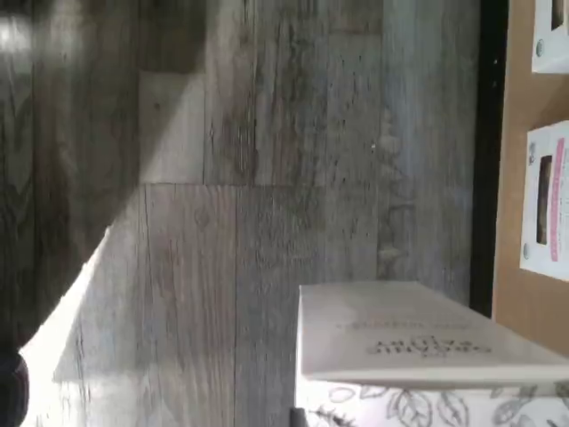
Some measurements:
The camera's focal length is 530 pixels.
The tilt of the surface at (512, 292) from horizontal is 3 deg.
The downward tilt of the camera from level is 88 deg.
